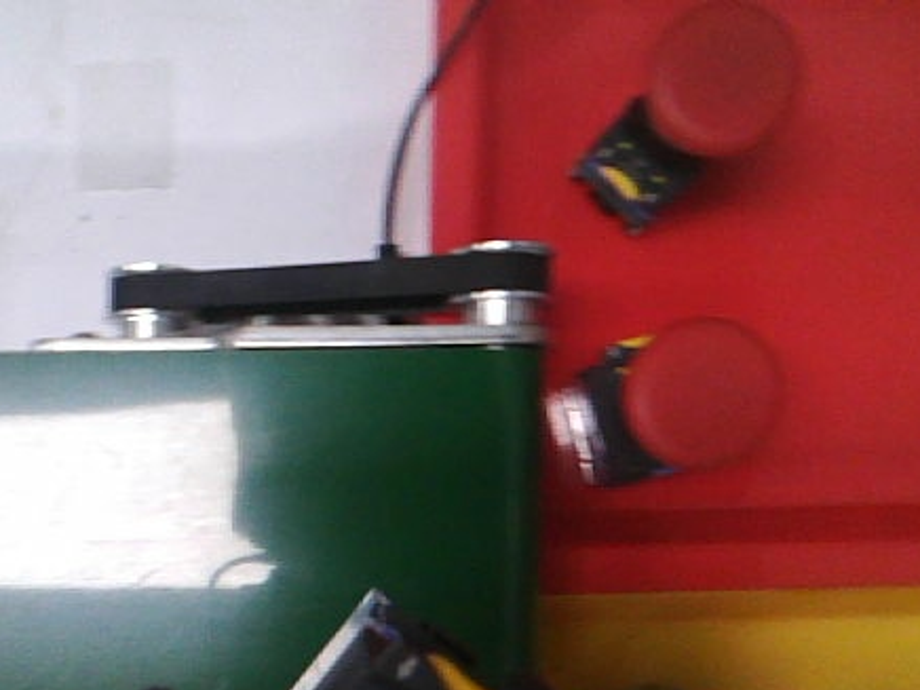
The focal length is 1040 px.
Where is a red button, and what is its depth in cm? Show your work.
Location: (722, 68)
Edges: (653, 67), (792, 91)
Size in the image = sqrt((792 - 653)**2 + (91 - 67)**2) = 141 px
Real size ~ 3.4 cm
Depth = focal length * real size / size in the image = 1040 * 3.4 / 141 = 25.1 cm
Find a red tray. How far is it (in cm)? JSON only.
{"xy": [853, 241], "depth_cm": 33.2}
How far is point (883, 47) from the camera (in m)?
0.335
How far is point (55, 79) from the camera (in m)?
0.334
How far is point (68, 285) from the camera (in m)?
0.331
